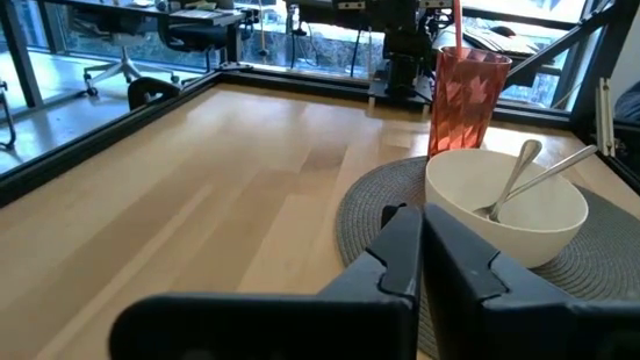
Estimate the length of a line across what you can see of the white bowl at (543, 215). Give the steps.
True span ≈ 15.7 cm
Opposite edges: (441, 153), (570, 240)
Span in pixels = √((570 − 441)² + (240 − 153)²) = 156 px
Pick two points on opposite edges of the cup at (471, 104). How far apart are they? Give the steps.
True span ≈ 7.6 cm
Opposite edges: (434, 101), (494, 107)
Span in pixels = √((494 − 434)² + (107 − 101)²) = 60 px
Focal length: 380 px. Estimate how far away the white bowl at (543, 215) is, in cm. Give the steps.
Depth = focal length × true span / span in pixels = 380 × 15.7 / 156 = 38.2 cm
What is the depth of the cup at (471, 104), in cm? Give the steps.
Depth = focal length × true span / span in pixels = 380 × 7.6 / 60 = 48.1 cm
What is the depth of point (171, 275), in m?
0.295
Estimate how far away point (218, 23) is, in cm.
176.9
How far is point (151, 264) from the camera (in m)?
0.304
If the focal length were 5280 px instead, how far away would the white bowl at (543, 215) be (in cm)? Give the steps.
Depth = focal length × true span / span in pixels = 5280 × 15.7 / 156 = 531.4 cm
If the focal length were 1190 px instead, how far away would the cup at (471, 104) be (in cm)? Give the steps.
Depth = focal length × true span / span in pixels = 1190 × 7.6 / 60 = 150.7 cm
